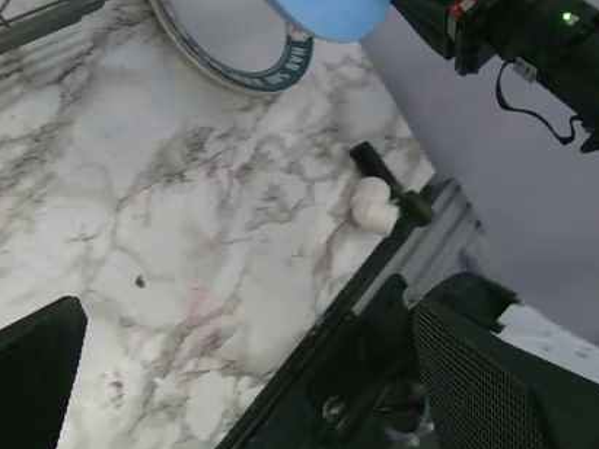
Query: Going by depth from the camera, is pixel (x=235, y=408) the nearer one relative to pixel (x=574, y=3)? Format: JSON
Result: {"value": false}
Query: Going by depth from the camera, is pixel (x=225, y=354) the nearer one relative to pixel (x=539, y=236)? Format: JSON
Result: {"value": true}
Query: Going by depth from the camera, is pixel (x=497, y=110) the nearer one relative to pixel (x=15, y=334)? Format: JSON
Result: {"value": false}
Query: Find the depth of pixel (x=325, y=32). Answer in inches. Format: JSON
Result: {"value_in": 14.9}
